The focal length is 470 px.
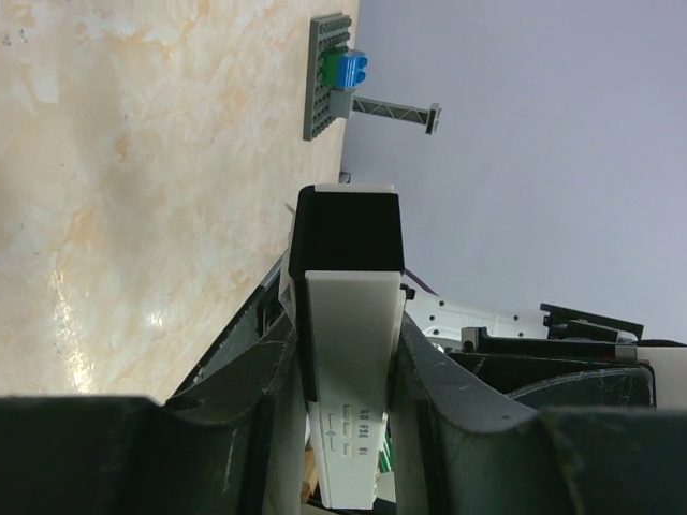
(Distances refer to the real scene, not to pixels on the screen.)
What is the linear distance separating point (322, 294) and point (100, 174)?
191 mm

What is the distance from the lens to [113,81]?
0.747 feet

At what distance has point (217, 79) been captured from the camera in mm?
326

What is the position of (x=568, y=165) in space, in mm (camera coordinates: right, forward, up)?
(363, 743, 148)

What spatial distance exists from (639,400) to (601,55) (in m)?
0.627

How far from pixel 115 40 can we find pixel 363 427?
0.696 ft

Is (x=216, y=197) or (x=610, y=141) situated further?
(x=610, y=141)

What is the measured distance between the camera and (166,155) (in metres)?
0.287

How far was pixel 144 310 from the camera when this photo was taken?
0.993ft

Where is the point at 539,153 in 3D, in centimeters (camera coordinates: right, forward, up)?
(31.7, 74.7, 16.8)

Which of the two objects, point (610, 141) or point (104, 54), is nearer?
point (104, 54)

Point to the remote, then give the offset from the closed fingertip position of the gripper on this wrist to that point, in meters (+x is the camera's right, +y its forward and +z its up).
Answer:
(353, 343), offset (0.001, -0.044, 0.000)

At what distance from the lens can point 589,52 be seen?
66.2 centimetres

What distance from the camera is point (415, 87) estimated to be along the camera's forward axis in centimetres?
74.9

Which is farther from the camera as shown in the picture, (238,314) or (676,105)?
(676,105)

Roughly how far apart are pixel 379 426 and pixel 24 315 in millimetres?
172

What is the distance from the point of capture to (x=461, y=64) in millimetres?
716

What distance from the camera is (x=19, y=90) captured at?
0.591 ft
